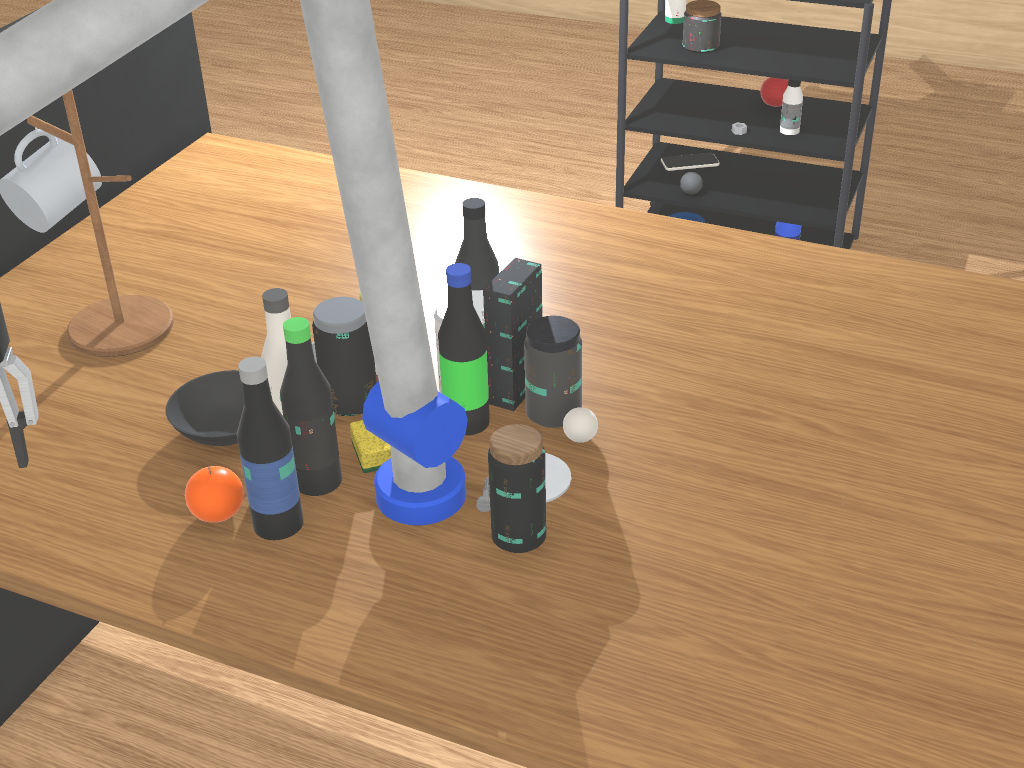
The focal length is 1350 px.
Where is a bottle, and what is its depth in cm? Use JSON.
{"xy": [267, 457], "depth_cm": 152.2}
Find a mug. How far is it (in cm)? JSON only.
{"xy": [45, 182], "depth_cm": 184.9}
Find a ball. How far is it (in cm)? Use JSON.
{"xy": [580, 424], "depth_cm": 170.1}
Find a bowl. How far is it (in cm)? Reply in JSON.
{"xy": [208, 408], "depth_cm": 179.6}
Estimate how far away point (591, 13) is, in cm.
500.9
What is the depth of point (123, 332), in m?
1.944
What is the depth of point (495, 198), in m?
2.281
